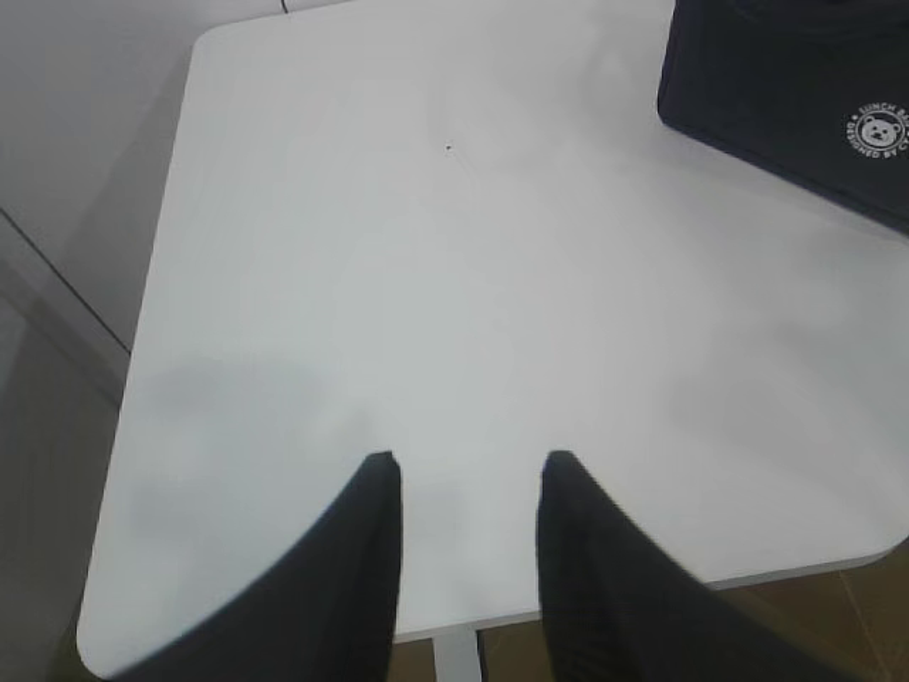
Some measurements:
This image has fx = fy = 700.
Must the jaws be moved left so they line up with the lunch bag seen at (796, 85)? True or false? false
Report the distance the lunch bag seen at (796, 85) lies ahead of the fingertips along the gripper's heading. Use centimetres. 30.1 centimetres in the pointing direction.
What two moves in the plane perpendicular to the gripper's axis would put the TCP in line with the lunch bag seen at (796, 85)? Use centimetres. It's 17.9 centimetres right and 5.6 centimetres up in the gripper's frame.
